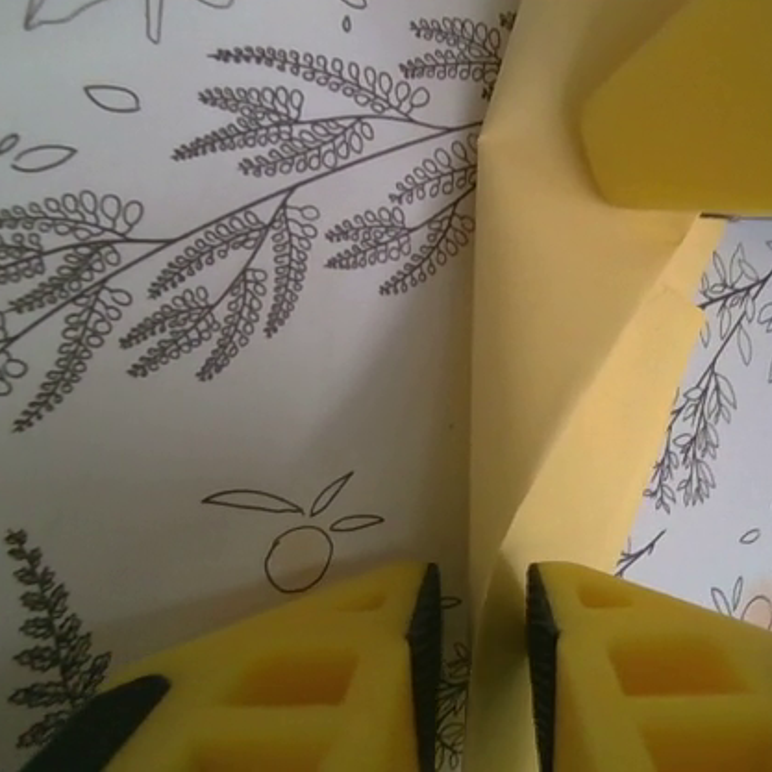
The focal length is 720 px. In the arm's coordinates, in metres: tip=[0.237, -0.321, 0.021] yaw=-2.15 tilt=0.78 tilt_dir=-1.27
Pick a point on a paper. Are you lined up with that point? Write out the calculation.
Paper: pixel (576, 365)
Where the gripper would land if lowered vertically: (472, 588)
Offset right in the picture ≈ 0.015 m
Offset up in the picture ≈ 0.030 m
Picture right, in the arm's axes = (cos(yaw), sin(yaw)) = (cos(-2.15), sin(-2.15)) = (-0.547, -0.837)
Picture up, in the arm's axes = (-sin(yaw), cos(yaw)) = (0.837, -0.547)
Move = offset right × picture right + offset up × picture up = 0.015 × (-0.547, -0.837) + 0.030 × (0.837, -0.547) = (0.017, -0.029) m
New position = tip + move = (0.237, -0.321) + (0.017, -0.029) = (0.254, -0.350) m
Length of the move = √(0.017² + (-0.029)²) = 0.034 m
Lined up (within 0.02 m)? 0.034 ≥ 0.02, so no
